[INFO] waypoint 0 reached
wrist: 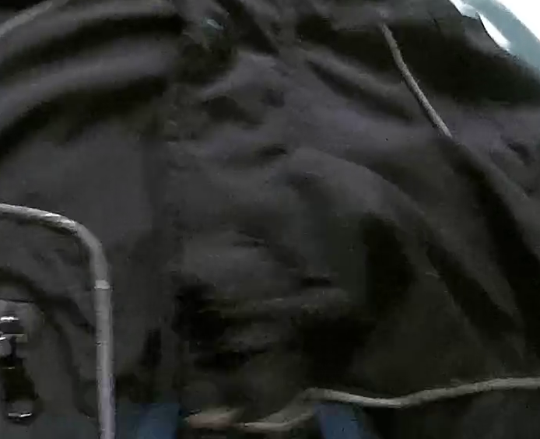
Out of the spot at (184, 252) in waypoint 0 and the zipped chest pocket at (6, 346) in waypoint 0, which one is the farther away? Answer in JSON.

{"result": "spot at (184, 252) in waypoint 0"}

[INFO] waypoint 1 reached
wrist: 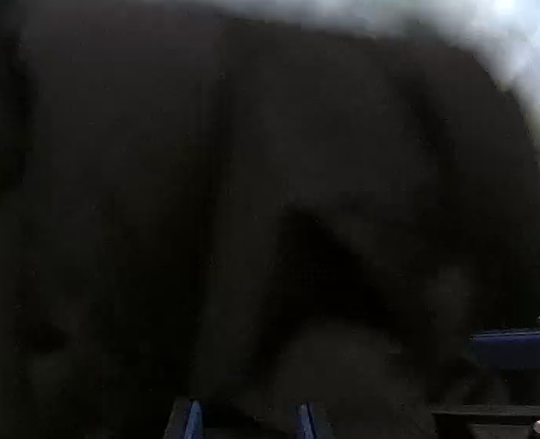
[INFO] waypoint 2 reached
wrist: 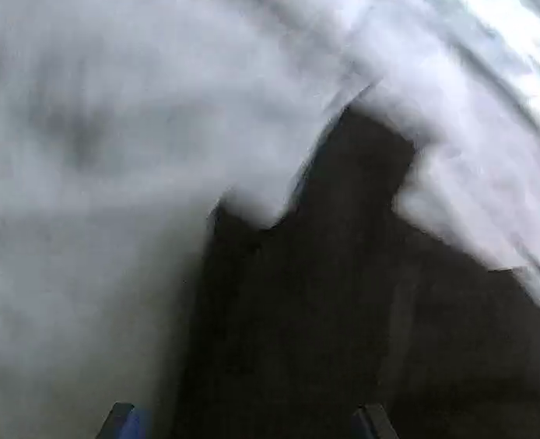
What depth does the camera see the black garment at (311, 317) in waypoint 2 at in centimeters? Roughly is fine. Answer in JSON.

{"result_cm": 17}

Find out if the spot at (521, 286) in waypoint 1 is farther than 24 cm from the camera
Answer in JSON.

{"result": false}

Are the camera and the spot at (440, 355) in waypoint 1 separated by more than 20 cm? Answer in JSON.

{"result": false}

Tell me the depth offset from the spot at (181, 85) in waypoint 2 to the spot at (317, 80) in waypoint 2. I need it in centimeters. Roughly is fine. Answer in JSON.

{"result_cm": 6}

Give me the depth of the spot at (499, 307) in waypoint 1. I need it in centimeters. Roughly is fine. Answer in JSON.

{"result_cm": 17}

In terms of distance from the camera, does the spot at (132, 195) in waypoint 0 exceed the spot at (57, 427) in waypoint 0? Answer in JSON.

{"result": true}

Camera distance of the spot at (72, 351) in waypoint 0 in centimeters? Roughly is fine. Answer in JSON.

{"result_cm": 11}

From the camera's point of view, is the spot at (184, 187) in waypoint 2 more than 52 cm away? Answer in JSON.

{"result": false}

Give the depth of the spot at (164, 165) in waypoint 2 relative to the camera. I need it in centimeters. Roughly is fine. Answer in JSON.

{"result_cm": 22}

